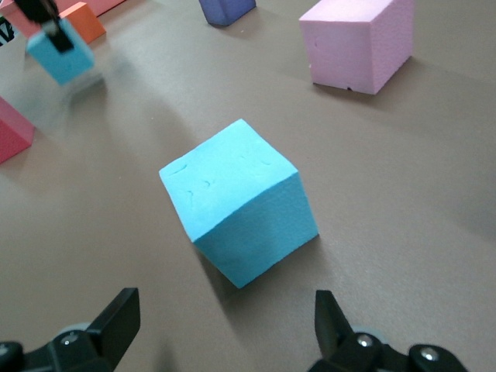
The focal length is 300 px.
lateral/vertical alignment correction for the blue block at x=240, y=201
Answer in cm.
0.6 cm right and 5.5 cm up.
